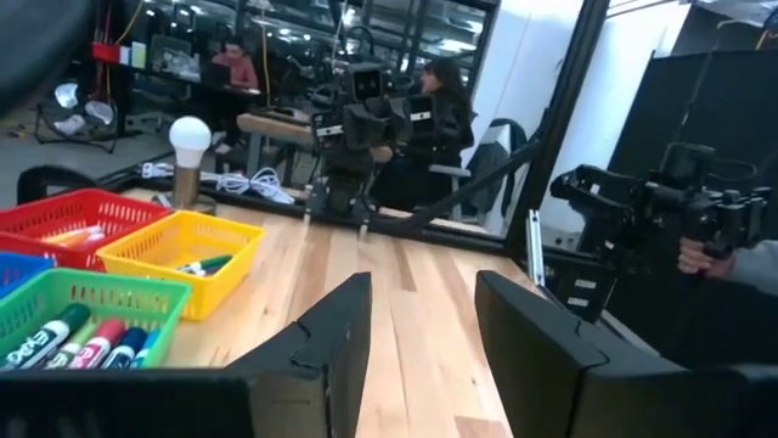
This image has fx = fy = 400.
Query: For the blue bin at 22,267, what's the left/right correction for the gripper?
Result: left: 12.6 inches
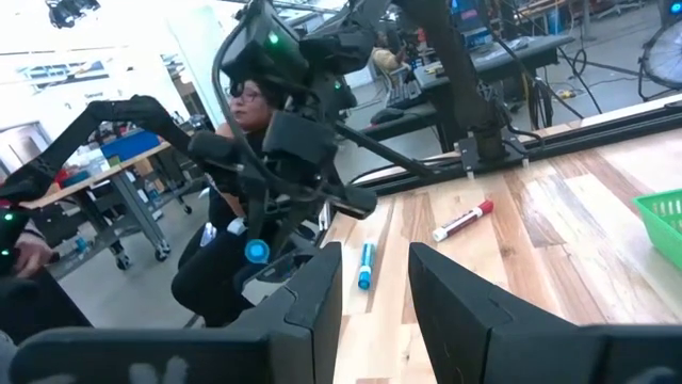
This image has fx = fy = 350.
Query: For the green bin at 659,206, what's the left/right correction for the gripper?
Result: right: 13.7 inches
